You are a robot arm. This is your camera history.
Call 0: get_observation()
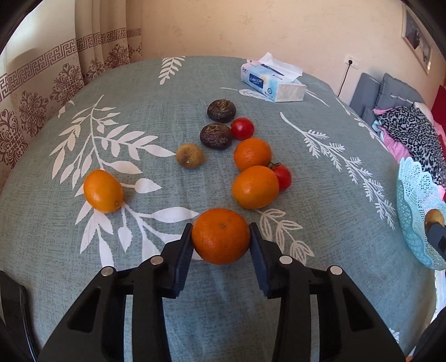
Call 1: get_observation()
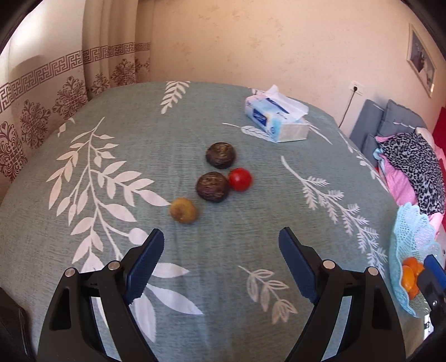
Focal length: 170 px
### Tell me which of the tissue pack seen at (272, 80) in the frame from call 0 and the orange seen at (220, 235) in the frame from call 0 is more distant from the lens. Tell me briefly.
The tissue pack is deeper.

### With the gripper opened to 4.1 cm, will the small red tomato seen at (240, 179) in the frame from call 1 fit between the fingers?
Yes

